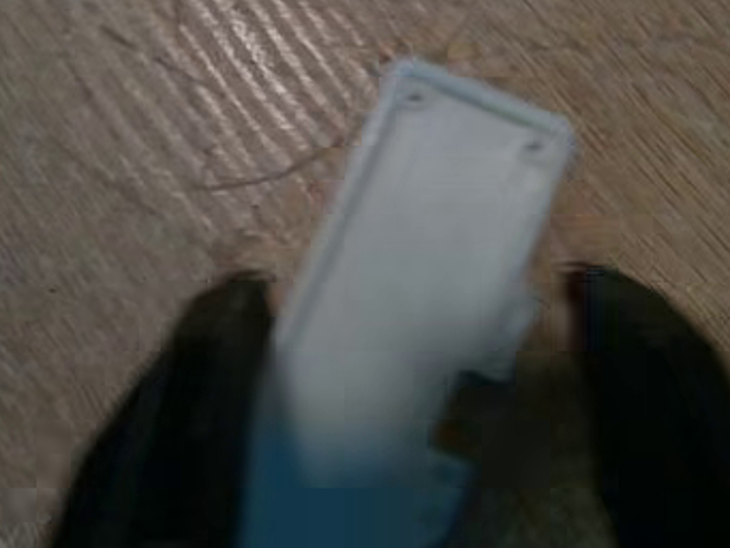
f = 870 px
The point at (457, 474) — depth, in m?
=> 0.106 m
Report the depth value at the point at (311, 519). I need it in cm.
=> 10.5 cm
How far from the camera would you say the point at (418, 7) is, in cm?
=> 11.0 cm
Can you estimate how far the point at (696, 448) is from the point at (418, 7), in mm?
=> 63 mm
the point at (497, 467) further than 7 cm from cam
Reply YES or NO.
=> YES
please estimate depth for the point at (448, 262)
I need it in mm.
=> 108 mm
